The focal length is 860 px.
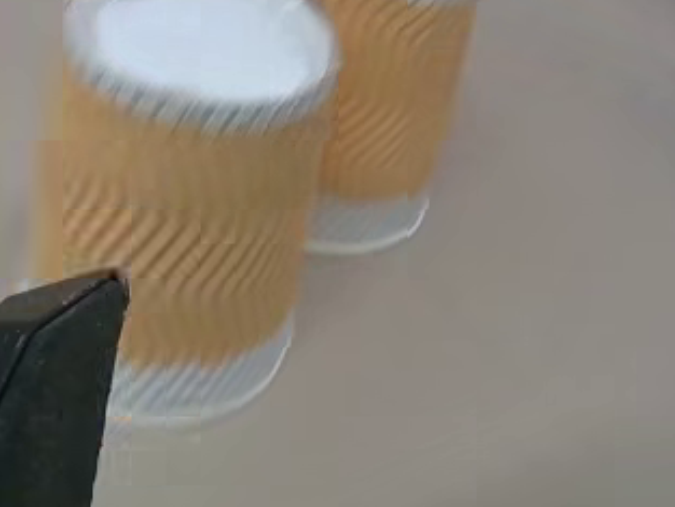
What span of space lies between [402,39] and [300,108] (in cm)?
5.7

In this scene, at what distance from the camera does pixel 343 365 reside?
0.220 m

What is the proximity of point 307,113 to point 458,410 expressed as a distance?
0.310 ft

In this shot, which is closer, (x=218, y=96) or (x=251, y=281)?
(x=218, y=96)

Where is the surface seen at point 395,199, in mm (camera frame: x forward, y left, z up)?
(244, -17, 16)

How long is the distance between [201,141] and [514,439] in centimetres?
11.5

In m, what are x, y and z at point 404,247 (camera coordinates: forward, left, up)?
(0.257, -0.020, 0.002)

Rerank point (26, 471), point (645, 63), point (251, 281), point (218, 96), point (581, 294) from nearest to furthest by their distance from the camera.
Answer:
point (26, 471) < point (218, 96) < point (251, 281) < point (581, 294) < point (645, 63)

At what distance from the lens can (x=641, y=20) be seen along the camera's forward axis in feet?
1.323

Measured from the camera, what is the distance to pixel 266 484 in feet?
0.626

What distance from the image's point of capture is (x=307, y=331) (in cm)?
22.6

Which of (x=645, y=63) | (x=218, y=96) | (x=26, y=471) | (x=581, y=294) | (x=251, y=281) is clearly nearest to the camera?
(x=26, y=471)

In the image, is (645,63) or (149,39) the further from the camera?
(645,63)

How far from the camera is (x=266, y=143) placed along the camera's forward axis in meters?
0.160

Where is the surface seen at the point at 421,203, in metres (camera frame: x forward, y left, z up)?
(0.261, -0.026, 0.015)

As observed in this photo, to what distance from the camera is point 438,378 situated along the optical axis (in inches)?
8.84

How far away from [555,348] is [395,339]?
48 millimetres

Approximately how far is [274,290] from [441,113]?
0.077 m

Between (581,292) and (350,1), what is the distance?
118mm

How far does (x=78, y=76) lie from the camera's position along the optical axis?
150mm

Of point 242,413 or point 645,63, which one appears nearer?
point 242,413

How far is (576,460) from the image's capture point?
8.48 inches

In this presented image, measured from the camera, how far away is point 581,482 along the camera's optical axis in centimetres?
21.1
